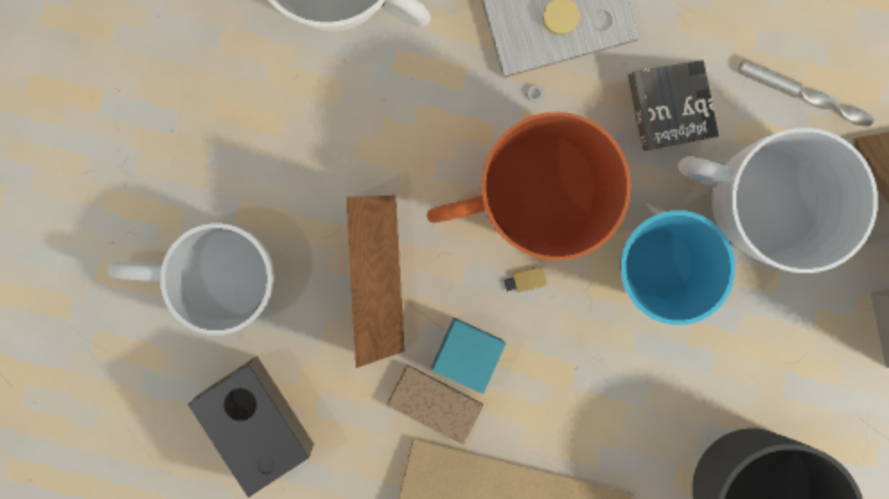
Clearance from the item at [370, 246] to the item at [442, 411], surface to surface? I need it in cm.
0.8
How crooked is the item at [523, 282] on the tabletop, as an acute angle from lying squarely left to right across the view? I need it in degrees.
14
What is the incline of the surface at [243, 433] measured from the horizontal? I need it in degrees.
0
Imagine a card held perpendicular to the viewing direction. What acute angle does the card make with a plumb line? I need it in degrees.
88
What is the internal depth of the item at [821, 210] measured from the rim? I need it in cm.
10.1
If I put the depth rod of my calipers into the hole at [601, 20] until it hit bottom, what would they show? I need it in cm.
0.4
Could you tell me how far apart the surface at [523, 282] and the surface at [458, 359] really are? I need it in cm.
7.3
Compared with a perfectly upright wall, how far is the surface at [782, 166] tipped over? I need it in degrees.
90
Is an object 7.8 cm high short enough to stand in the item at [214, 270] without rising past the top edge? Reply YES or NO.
NO.
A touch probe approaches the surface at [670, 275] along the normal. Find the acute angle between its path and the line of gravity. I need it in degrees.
0
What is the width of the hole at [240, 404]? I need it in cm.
2.1
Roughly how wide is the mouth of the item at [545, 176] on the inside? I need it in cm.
8.5
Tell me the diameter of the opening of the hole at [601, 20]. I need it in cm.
1.5
